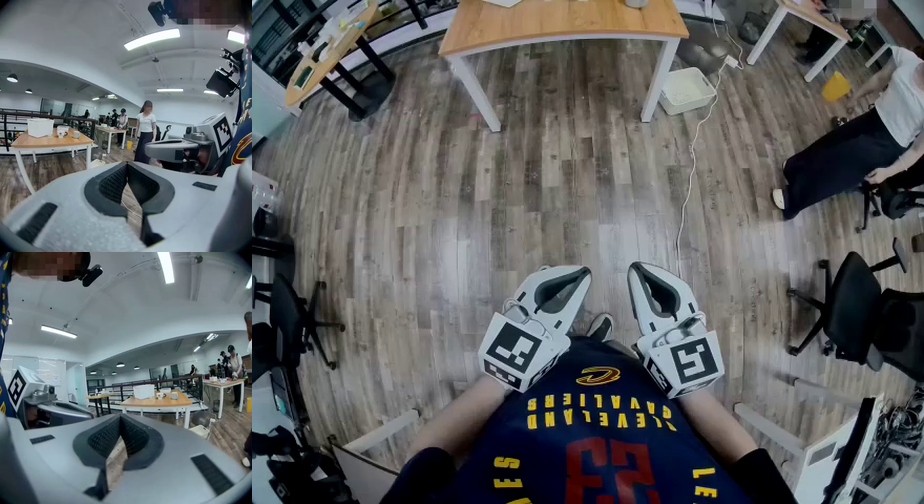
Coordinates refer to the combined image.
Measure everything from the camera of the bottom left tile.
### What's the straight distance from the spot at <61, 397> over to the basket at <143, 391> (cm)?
About 316.0 centimeters.

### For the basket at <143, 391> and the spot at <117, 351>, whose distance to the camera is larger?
It would be the spot at <117, 351>.

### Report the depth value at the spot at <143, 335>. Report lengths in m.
It's roughly 2.267 meters from the lens.

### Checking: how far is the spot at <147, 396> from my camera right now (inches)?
Looks like 50.5 inches.

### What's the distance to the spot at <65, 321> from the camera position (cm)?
It's 181.5 centimeters away.

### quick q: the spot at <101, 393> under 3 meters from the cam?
Yes

